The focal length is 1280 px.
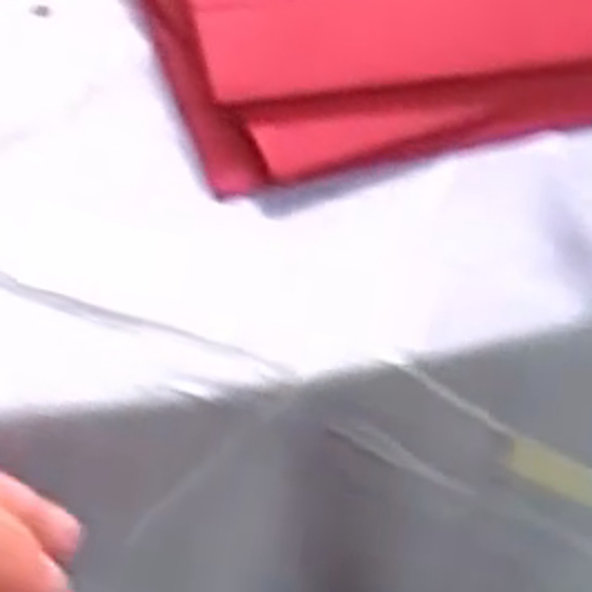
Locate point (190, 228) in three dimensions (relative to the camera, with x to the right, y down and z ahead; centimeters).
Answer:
(-2.9, -1.9, 35.5)

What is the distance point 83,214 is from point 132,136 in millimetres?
35

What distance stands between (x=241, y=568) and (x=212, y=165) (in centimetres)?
13.4

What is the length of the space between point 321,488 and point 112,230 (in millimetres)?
98

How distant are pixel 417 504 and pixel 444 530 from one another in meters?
0.023

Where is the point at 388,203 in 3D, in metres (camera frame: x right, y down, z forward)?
(0.026, -0.026, 0.365)

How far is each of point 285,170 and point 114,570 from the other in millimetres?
124

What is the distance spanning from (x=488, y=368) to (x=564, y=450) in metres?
0.059

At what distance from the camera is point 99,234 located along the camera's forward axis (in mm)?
350

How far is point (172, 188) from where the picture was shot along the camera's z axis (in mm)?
362

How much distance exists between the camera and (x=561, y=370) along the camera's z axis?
1.167 ft

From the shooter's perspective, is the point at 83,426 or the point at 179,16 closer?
the point at 83,426

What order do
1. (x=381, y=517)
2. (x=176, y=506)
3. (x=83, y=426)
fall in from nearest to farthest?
(x=83, y=426) < (x=176, y=506) < (x=381, y=517)

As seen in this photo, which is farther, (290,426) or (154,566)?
(154,566)

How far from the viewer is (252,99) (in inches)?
14.42

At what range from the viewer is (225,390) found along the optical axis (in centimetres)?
32.4

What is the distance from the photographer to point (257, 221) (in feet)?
1.176

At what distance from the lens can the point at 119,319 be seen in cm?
33.4

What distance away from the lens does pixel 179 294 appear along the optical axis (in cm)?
33.9

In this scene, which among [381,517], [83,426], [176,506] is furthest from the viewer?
[381,517]

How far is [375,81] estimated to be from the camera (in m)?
0.376

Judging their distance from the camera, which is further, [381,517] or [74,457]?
[381,517]

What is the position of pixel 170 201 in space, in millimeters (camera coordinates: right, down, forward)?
(-35, -27, 359)
